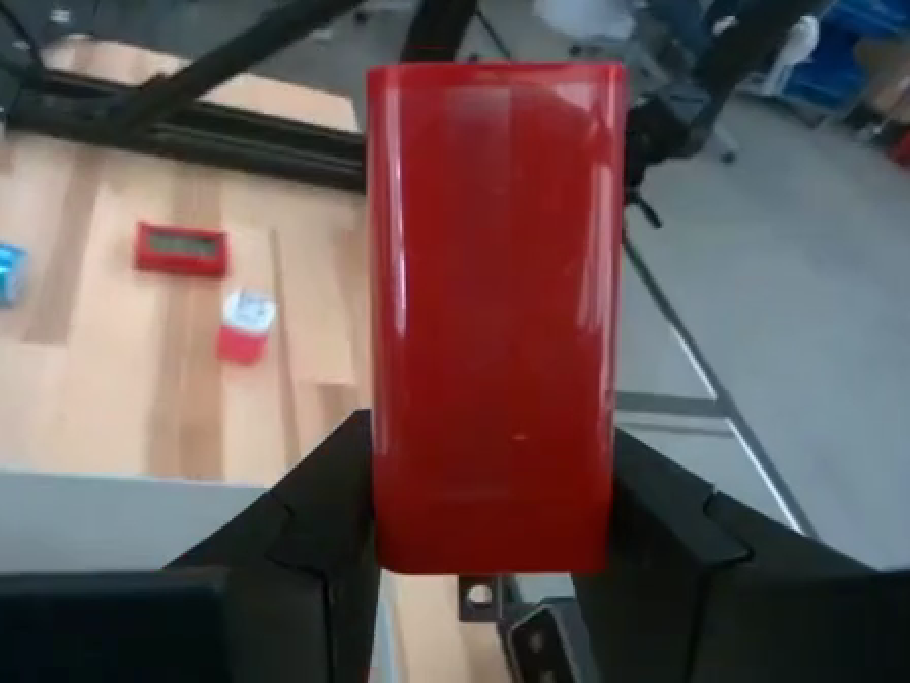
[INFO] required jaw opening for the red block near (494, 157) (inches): 1.1
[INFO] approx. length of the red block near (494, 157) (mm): 61
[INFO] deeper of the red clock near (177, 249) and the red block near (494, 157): red clock
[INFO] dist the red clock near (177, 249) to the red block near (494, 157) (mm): 421
